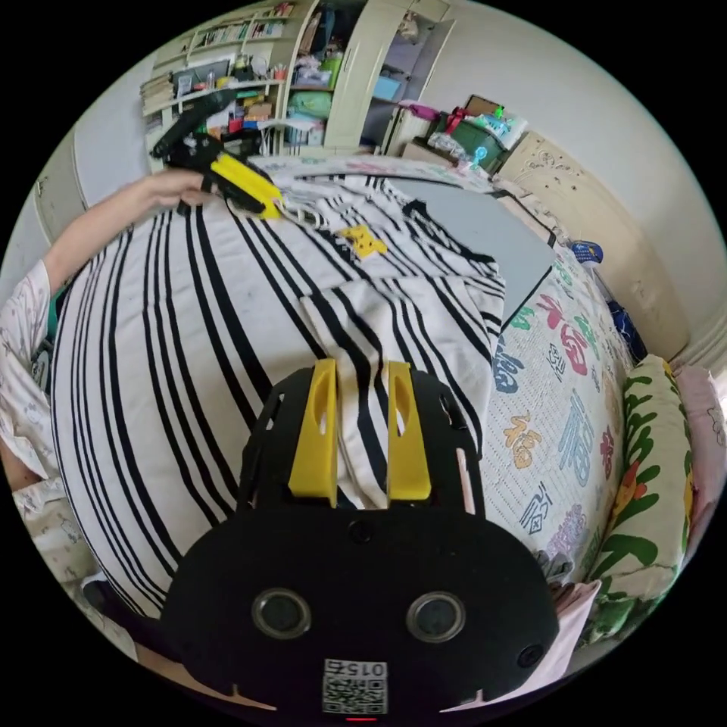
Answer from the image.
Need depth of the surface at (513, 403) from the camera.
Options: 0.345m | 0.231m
0.345m

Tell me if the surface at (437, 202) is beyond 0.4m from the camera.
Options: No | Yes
Yes

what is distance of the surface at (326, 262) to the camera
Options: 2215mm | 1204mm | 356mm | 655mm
356mm

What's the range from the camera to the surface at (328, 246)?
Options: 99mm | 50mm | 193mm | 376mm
376mm

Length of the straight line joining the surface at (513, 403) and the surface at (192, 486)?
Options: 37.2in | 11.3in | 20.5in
20.5in

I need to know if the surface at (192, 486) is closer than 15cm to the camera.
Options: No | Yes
No

